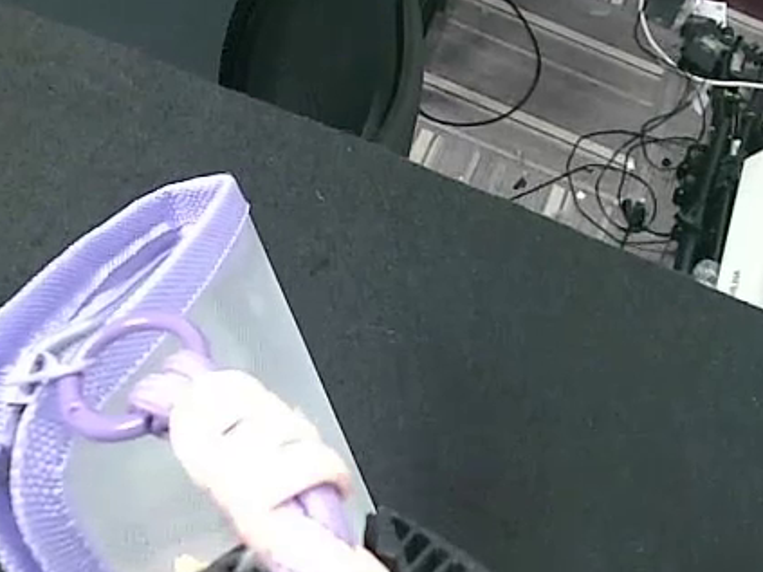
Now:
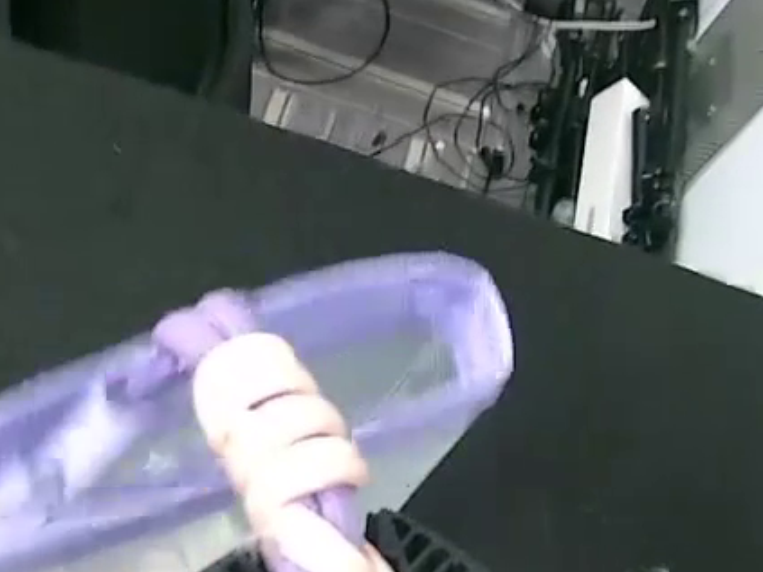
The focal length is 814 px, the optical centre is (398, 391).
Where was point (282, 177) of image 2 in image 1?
[482, 236]
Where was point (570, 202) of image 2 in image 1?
[714, 263]
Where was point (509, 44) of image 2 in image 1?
[659, 98]
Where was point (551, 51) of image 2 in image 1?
[702, 108]
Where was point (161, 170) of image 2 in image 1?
[368, 222]
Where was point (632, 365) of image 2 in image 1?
out of view
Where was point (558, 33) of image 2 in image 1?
[712, 90]
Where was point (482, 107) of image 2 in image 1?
[627, 159]
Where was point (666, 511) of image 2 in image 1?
out of view
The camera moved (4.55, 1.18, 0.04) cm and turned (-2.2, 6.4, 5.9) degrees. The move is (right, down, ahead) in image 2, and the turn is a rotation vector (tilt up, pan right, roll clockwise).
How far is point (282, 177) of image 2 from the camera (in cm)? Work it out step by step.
Match in image 1: (482, 236)
Lens distortion: small
Corrected for the turn = (482, 236) rotated by (2.2, -6.4, -5.9) degrees = (373, 201)
Shift in x = 373 - 282 = 91 px
Pixels from centre = 373 - 398 = -25 px
Depth = (focal length * move right - pixels from centre * move ahead) / shift = (814 * 4.55 - (-25) * 0.04) / 91 = (3703.7 - (-1)) / 91 = 3704.7 / 91 = 40.7 cm
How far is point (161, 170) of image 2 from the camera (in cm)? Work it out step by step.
Match in image 1: (368, 222)
Lens distortion: small
Corrected for the turn = (368, 222) rotated by (2.2, -6.4, -5.9) degrees = (256, 196)
Shift in x = 256 - 161 = 95 px
Pixels from centre = 256 - 398 = -142 px
Depth = (focal length * move right - pixels from centre * move ahead) / shift = (814 * 4.55 - (-142) * 0.04) / 95 = (3703.7 - (-5.68)) / 95 = 3709.38 / 95 = 39.0 cm
